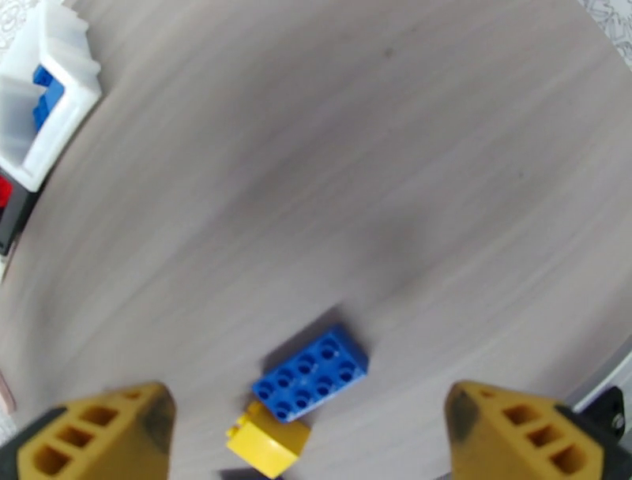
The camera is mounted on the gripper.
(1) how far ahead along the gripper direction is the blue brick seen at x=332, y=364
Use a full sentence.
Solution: The gripper's remaining advance to be level with the blue brick seen at x=332, y=364 is 0.061 metres.
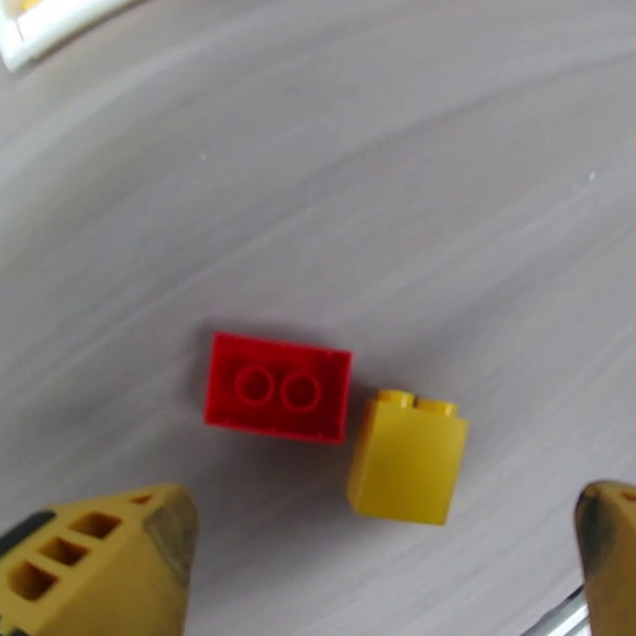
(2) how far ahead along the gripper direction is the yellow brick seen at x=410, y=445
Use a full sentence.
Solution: The gripper's remaining advance to be level with the yellow brick seen at x=410, y=445 is 0.042 metres.
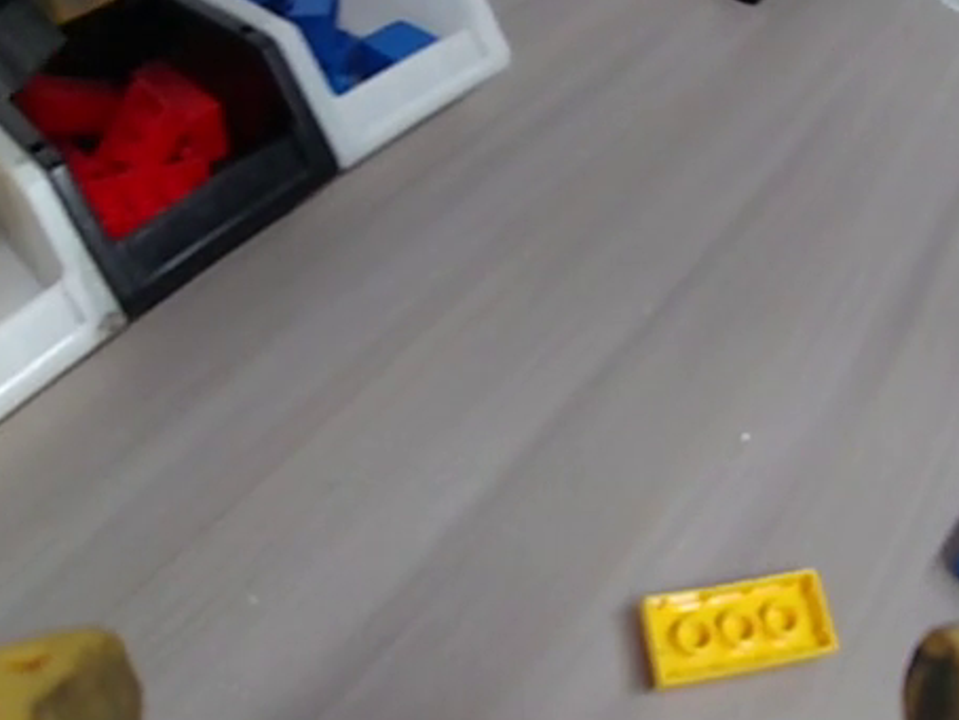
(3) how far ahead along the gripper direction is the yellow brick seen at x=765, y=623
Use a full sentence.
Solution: The gripper's remaining advance to be level with the yellow brick seen at x=765, y=623 is 0.128 metres.
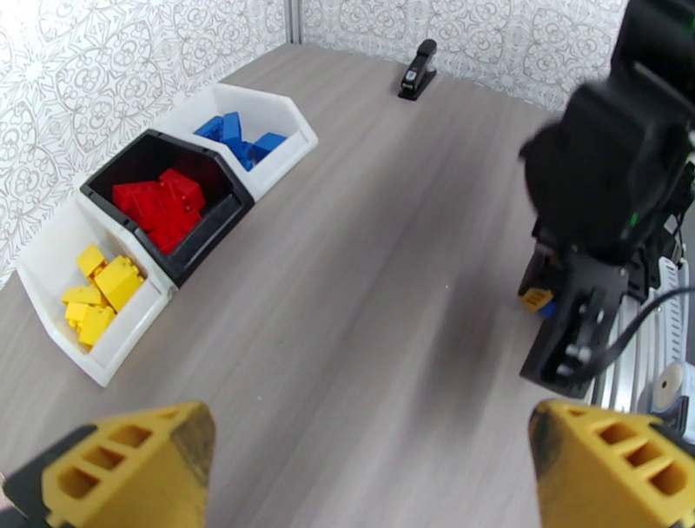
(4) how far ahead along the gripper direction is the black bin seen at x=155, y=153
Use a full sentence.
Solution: The gripper's remaining advance to be level with the black bin seen at x=155, y=153 is 0.331 metres.
